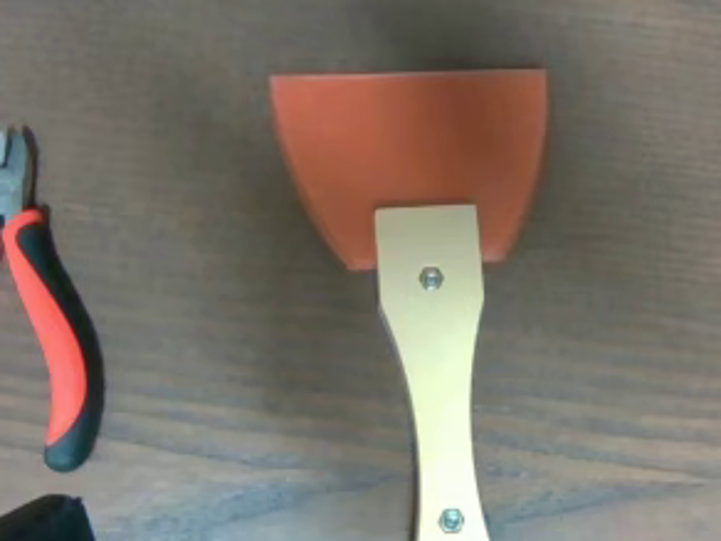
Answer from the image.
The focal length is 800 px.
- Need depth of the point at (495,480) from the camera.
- approx. 26.1 cm
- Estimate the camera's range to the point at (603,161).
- approx. 28.2 cm
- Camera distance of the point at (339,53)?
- approx. 29.2 cm
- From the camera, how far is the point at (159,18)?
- approx. 29.5 cm
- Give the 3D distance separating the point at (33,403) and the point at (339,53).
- approx. 15.3 cm
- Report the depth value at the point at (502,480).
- approx. 26.1 cm
